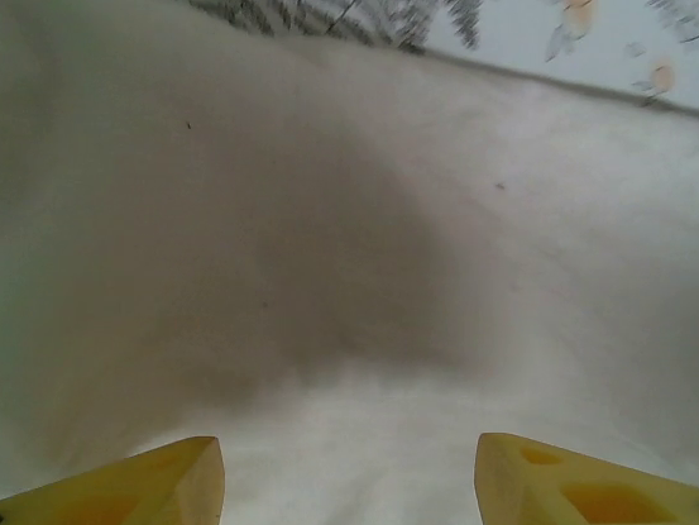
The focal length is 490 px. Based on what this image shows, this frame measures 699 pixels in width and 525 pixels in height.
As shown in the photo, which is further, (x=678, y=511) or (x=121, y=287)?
(x=121, y=287)

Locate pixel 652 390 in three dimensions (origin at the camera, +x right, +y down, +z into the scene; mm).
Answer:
(106, 45, 171)

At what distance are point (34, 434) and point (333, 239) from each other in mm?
79

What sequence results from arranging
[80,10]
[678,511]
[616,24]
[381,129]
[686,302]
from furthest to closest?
[686,302], [616,24], [381,129], [80,10], [678,511]

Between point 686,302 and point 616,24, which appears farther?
point 686,302

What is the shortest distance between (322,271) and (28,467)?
0.08m

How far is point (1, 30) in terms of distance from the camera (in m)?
0.10

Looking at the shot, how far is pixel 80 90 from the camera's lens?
3.96 inches

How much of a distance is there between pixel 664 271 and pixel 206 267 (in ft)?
0.49

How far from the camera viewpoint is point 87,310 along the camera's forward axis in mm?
104

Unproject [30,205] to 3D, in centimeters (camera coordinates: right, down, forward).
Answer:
(-6.5, -1.2, 9.9)

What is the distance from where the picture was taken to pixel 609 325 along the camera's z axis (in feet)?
0.53

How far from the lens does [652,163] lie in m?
0.16

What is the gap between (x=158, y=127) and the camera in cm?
10.7

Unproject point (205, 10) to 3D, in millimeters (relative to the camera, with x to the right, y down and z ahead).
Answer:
(-32, -55, 109)

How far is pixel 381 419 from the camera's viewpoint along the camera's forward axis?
0.13 m

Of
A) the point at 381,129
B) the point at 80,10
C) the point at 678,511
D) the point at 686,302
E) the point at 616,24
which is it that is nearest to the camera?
the point at 678,511

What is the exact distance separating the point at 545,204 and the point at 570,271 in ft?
0.08

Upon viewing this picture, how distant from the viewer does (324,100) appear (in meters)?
0.12

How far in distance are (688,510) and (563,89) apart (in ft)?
0.39

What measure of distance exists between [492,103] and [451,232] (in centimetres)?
3.8

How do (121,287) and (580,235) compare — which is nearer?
(121,287)

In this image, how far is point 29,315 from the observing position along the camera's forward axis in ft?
0.33
